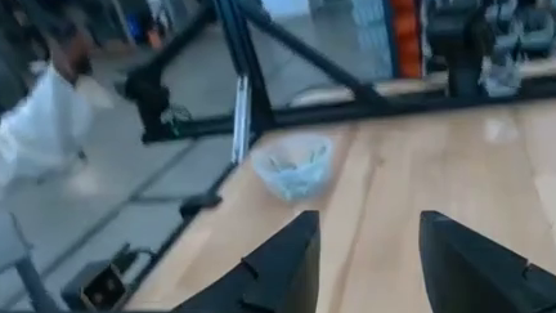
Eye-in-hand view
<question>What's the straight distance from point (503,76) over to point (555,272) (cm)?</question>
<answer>38.9</answer>
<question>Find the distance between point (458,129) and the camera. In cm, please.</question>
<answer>58.1</answer>
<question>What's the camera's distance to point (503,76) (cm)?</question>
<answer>61.3</answer>
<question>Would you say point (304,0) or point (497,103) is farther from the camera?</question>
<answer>point (304,0)</answer>
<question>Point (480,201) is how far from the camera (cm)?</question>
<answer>42.4</answer>
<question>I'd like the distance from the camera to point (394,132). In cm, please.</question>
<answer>63.1</answer>
